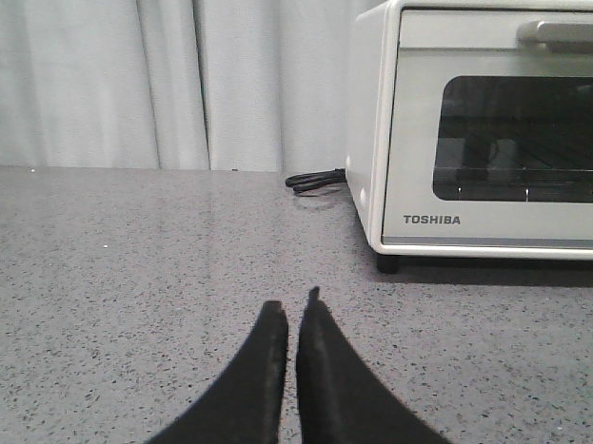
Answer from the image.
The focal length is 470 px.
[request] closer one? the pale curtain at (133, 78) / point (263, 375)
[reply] point (263, 375)
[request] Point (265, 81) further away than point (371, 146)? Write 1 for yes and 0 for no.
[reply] 1
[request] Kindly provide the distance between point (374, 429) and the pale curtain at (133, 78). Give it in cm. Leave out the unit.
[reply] 64.3
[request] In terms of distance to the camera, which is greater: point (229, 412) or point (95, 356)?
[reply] point (95, 356)
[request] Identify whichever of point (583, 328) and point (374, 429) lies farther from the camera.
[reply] point (583, 328)
